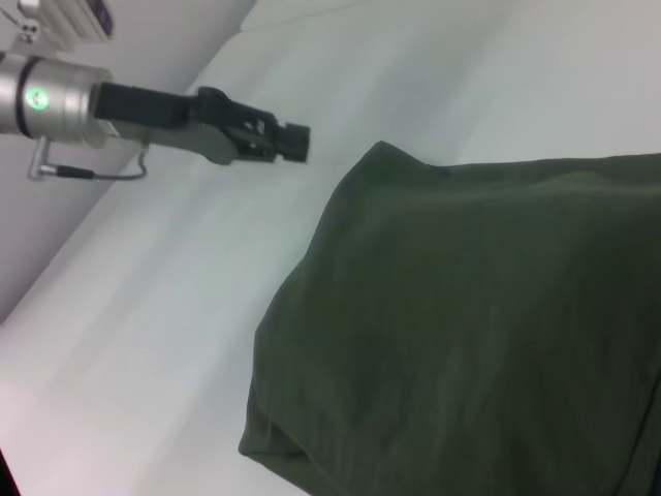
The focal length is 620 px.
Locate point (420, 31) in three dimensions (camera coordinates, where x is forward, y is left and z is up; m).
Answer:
(0.586, -0.078, 0.203)

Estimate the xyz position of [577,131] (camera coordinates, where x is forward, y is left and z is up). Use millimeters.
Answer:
(381, -145, 71)

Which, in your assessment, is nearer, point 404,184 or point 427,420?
point 427,420

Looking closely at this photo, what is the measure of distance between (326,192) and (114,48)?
1.903 ft

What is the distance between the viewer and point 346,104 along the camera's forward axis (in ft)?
1.94

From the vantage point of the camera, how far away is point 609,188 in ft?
1.07

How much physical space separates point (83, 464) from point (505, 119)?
419 mm

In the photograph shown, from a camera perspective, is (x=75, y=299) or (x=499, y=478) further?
(x=75, y=299)

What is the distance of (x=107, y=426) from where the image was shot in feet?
1.70

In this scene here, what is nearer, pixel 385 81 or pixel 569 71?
pixel 569 71

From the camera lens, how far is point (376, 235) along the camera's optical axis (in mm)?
418

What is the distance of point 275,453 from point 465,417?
0.13 m

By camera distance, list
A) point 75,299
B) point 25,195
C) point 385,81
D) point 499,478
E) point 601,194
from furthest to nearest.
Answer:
point 25,195, point 75,299, point 385,81, point 601,194, point 499,478

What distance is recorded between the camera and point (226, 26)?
1.02m

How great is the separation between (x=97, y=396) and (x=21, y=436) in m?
0.11

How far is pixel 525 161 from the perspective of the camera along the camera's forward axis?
15.27 inches

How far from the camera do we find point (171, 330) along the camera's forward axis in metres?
0.54

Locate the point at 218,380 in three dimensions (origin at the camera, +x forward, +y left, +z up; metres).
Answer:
(0.459, 0.087, -0.096)

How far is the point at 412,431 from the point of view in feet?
1.02

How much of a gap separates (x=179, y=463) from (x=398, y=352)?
7.36 inches

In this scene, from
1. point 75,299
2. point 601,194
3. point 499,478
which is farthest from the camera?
point 75,299

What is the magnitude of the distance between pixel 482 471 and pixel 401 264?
0.14 meters

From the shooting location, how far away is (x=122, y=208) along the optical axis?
80.9 cm
